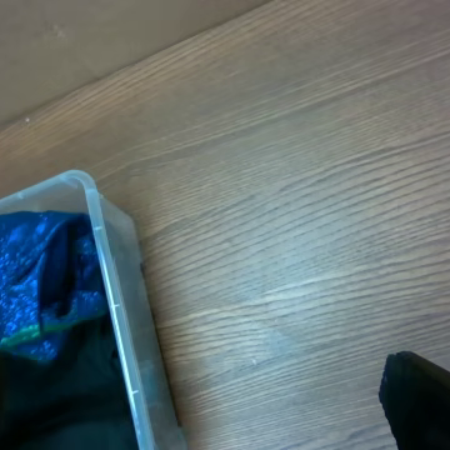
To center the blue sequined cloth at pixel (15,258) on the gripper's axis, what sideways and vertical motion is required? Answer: In the tool frame, pointing the fingers straight at the blue sequined cloth at pixel (15,258) calls for a shift of 7.3 in to the left and 5.3 in down.
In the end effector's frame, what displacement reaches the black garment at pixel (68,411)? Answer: You'd move 5.1 in to the left, 10.7 in down and 8.7 in forward.
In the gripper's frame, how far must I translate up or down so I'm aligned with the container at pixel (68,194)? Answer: For the arm to point straight at the container at pixel (68,194), its up/down shift in the tool frame is 3.4 in down.
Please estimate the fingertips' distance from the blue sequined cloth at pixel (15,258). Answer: 14.6 in away.
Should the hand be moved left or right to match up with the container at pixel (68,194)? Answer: It's left for the container.
